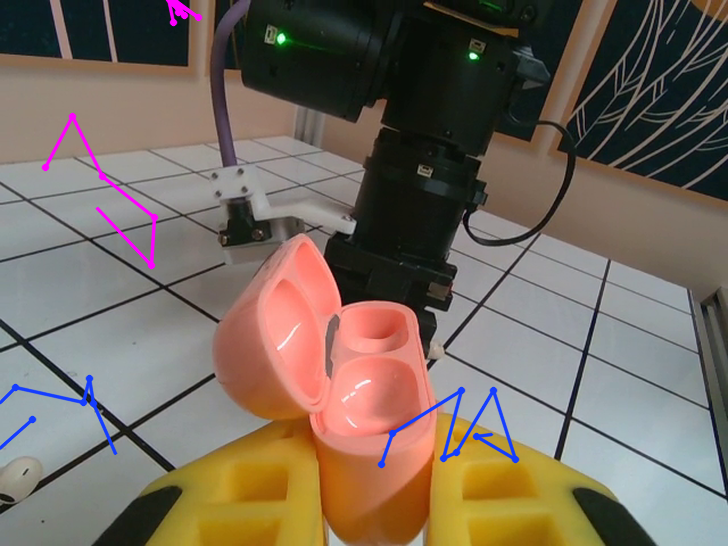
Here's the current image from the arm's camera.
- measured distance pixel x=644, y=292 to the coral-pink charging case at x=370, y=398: 22.7 inches
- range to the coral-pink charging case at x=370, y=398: 3.3 inches
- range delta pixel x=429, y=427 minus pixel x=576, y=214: -24.5 inches
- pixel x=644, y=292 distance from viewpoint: 21.5 inches
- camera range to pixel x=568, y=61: 25.3 inches
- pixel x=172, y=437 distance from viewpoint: 9.3 inches
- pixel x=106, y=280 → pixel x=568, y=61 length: 25.9 inches
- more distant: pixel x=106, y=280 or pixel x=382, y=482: Pixel x=106, y=280
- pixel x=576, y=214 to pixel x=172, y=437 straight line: 25.7 inches
